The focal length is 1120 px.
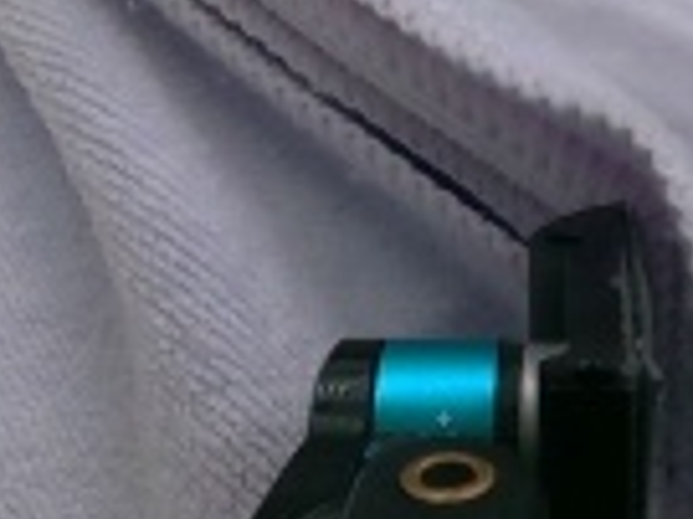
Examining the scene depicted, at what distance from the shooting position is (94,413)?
0.124m

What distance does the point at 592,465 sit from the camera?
0.075 m

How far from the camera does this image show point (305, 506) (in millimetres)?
76

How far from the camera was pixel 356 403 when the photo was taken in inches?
3.24

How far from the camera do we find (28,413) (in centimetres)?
12.2

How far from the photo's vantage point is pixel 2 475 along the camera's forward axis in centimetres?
11.6

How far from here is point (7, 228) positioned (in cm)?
14.0

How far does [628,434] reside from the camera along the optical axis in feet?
0.245

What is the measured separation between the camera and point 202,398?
0.107m
